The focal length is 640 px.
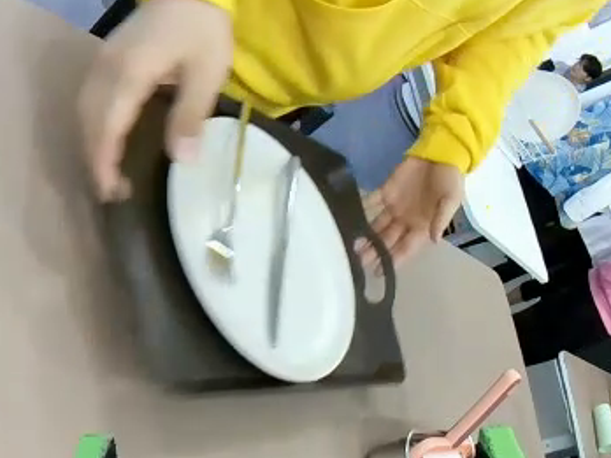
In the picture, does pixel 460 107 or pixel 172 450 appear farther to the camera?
pixel 460 107

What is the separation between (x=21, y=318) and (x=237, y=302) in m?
0.169

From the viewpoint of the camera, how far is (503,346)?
1.132 meters

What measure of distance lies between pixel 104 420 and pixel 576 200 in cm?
199.0

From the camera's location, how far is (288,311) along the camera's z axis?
54.4 cm

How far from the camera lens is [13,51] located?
463 mm

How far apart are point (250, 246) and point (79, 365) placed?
18.5 cm

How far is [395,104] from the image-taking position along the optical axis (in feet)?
11.994

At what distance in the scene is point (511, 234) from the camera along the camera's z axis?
1.589 meters

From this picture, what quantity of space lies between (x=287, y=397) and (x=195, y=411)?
12.0 centimetres

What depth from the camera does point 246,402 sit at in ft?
1.730

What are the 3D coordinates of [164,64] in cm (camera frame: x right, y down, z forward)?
(-9.3, -11.1, 41.0)

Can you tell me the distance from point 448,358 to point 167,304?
57.2 centimetres

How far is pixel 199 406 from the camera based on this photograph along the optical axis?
0.482 m

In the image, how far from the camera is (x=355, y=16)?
0.632m

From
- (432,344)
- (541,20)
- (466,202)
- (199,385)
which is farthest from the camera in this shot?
(466,202)

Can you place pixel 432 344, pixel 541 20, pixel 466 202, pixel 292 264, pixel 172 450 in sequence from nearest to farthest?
pixel 172 450
pixel 292 264
pixel 541 20
pixel 432 344
pixel 466 202

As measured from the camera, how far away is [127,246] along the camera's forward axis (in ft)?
1.432

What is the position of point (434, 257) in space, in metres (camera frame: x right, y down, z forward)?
(0.207, 0.044, 1.008)

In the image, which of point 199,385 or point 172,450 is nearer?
point 172,450

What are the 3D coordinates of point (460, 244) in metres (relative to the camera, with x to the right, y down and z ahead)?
(0.419, 0.040, 1.685)

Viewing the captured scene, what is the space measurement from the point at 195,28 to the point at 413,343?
54.5cm

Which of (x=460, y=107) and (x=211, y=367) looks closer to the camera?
(x=211, y=367)
